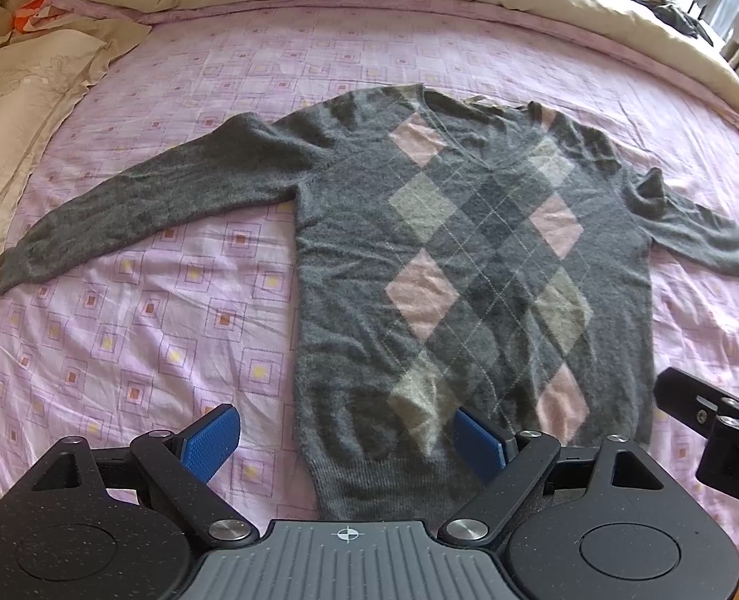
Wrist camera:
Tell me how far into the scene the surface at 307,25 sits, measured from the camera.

Estimated at 555 millimetres.

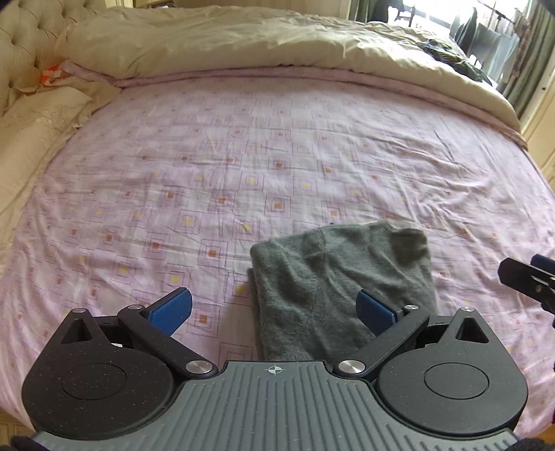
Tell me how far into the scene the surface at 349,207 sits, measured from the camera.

Estimated at 370 millimetres.

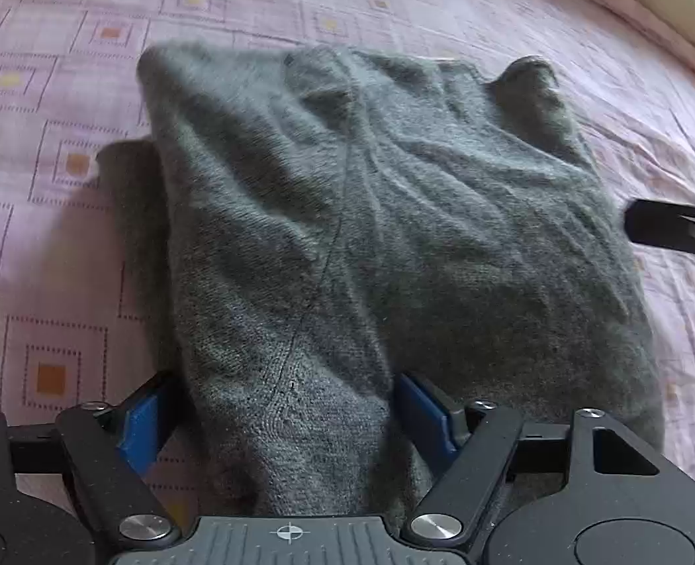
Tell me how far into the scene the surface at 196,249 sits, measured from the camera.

Estimated at 130 millimetres.

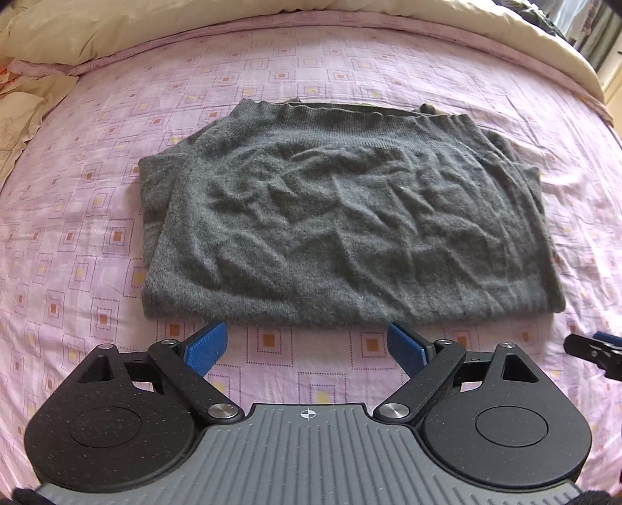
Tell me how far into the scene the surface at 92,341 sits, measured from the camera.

Estimated at 205 millimetres.

